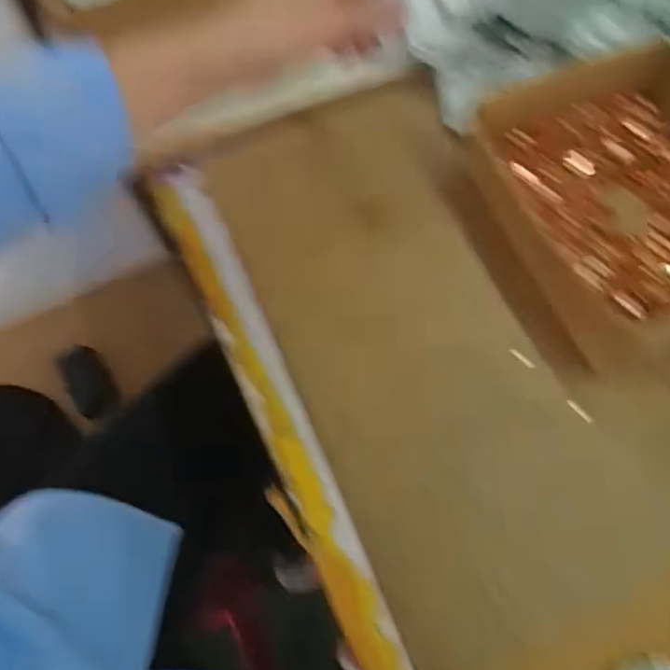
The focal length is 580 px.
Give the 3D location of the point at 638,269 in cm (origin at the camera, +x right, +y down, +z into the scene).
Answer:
(21.9, -4.7, 40.3)

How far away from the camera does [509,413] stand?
0.419 meters

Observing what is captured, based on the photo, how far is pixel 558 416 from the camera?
0.412 metres

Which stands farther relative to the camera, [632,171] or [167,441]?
[167,441]

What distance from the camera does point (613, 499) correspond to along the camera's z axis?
397mm

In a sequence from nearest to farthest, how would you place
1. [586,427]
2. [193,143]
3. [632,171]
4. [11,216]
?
[11,216], [586,427], [632,171], [193,143]

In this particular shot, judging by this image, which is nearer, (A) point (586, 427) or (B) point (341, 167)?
(A) point (586, 427)

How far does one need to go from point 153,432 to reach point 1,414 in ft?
0.979

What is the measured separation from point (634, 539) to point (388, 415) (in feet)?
0.596

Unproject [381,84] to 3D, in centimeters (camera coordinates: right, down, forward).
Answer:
(4.1, -22.0, 49.5)

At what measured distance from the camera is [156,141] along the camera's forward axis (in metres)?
0.502

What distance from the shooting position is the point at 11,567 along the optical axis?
0.477 m

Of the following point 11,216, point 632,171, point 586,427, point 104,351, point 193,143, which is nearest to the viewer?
point 11,216

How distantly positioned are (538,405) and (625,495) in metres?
0.081

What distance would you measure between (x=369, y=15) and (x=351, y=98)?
12.8cm

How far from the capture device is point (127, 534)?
512 millimetres

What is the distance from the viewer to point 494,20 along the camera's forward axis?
470mm

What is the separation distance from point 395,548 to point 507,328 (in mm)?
172

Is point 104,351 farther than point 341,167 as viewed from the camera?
Yes

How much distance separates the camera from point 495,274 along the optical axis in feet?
1.486

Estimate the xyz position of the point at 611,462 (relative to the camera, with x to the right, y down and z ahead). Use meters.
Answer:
(0.193, 0.088, 0.402)

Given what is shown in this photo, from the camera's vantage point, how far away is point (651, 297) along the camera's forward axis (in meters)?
0.388

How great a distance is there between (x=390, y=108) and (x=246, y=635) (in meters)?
0.747
